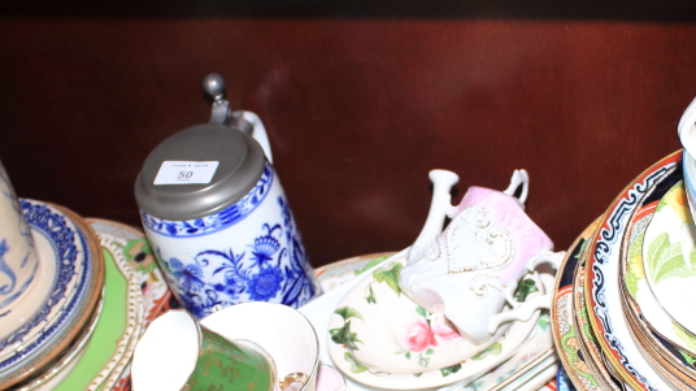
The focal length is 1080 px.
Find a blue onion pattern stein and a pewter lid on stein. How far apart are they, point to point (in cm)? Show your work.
Blue onion pattern stein: pixel (223, 214), depth ≈ 66.4 cm
Pewter lid on stein: pixel (201, 150), depth ≈ 68.2 cm
Difference in the image plane ≈ 4.6 cm
Depth difference = 68.2 - 66.4 = 1.8 cm
Straight-line distance = √(difference in the image plane² + depth difference²) = √(4.6² + 1.8²) = 4.9 cm
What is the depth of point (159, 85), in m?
0.769
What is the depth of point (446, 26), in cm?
66.7
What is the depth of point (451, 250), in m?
0.685
